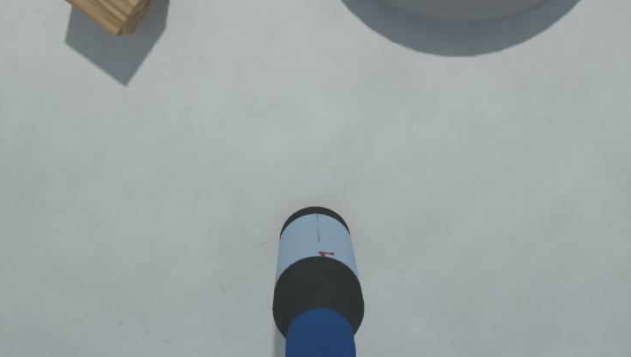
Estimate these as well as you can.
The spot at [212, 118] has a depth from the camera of 37 cm.
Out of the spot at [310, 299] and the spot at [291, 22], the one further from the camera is the spot at [291, 22].
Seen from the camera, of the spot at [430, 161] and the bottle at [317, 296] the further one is the spot at [430, 161].
